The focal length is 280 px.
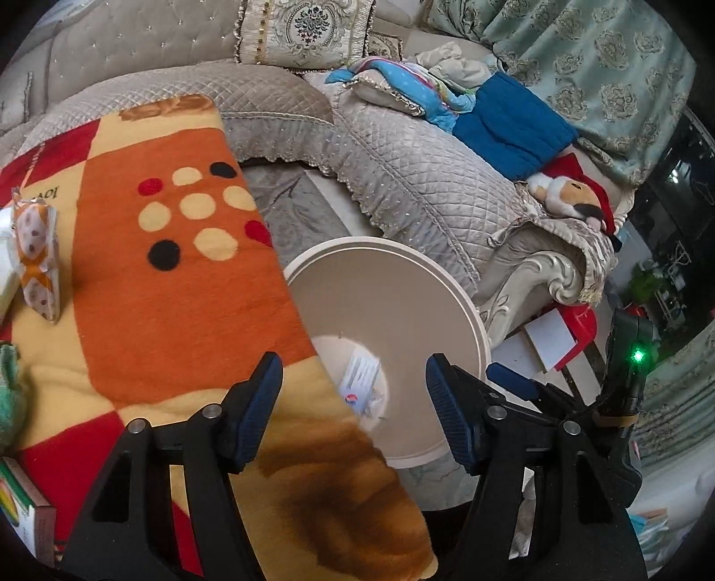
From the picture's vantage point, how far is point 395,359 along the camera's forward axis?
48.6 cm

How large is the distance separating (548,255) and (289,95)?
0.991 metres

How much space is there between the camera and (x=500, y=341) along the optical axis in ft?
2.170

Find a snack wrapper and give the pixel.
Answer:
(38,259)

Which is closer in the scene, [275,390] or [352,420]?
[275,390]

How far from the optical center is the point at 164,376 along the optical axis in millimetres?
126

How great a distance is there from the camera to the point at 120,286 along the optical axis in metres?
0.143

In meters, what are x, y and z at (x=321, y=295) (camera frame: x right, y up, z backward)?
(-0.045, -0.005, -0.384)

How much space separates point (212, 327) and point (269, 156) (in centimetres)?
104.3

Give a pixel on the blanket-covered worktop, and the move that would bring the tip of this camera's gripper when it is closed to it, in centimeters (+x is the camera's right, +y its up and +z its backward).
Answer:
[179,290], offset (-11.7, 3.6, -2.8)

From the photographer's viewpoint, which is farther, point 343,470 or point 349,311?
point 349,311

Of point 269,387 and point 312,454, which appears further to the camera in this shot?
point 312,454

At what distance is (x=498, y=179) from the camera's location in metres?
0.712

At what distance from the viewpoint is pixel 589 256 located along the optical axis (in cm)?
38.7

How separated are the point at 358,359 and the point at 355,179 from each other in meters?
0.703

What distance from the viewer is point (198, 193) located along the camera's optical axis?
21.2 centimetres

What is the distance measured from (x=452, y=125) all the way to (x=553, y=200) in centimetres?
46.8

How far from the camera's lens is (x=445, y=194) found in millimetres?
657

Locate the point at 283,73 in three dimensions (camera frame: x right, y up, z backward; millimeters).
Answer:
(-290, 906, -852)
